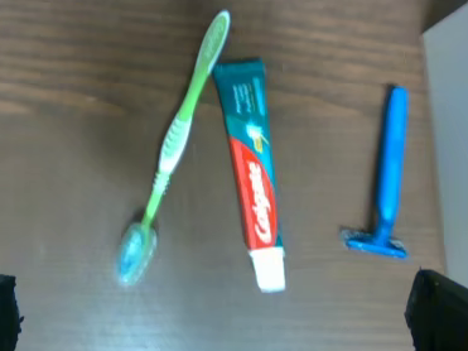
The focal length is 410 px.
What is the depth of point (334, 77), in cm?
28.6
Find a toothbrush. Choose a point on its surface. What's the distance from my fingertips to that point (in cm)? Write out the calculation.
Where the fingertips would meet: pixel (200, 295), depth ≈ 9.5 cm
Toothbrush: pixel (139, 243), depth ≈ 24.0 cm
Forward = object depth - fingertip depth = 24.0 - 9.5 = 14.5 cm
Right of the fingertips ≈ -3.7 cm
Down from the fingertips ≈ 2.1 cm
Straight-line distance = sqrt(forward^2 + right^2 + down^2) = sqrt(14.5^2 + (-3.7)^2 + 2.1^2) = 15.1 cm
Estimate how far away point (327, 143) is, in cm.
27.9
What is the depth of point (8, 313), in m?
0.094
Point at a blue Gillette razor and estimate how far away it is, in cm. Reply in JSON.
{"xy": [376, 243], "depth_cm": 26.1}
